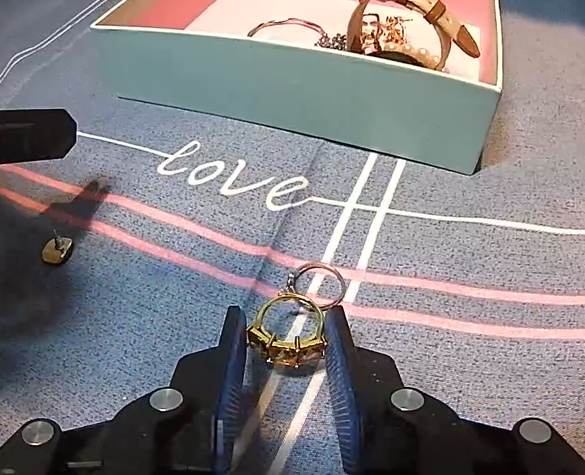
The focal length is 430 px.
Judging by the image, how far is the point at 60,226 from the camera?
6.69 inches

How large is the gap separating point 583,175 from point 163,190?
0.622ft

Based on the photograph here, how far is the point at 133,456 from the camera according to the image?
0.206 ft

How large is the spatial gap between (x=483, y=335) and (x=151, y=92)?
19.5 cm

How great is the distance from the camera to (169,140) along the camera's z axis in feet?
0.643

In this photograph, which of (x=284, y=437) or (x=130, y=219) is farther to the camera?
(x=130, y=219)

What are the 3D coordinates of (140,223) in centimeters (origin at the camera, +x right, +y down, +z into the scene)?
(-6.2, -0.5, 16.9)

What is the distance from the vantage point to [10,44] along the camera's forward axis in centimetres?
32.1

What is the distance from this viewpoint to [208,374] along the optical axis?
3.54 inches

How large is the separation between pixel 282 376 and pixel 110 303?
0.069 meters

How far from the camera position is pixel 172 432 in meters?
0.073

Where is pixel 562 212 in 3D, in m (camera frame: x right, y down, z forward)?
(0.112, -0.008, 0.152)

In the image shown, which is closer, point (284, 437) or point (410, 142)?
point (284, 437)

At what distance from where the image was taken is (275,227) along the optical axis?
169 millimetres

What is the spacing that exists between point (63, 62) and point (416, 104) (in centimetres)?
25.9

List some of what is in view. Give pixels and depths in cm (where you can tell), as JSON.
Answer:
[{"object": "gold ring", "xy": [287, 339]}, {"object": "small stud earring", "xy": [58, 251], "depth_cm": 16.1}, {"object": "small silver ring", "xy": [319, 281]}]

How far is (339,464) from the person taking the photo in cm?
11.2

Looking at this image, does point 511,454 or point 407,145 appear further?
point 407,145
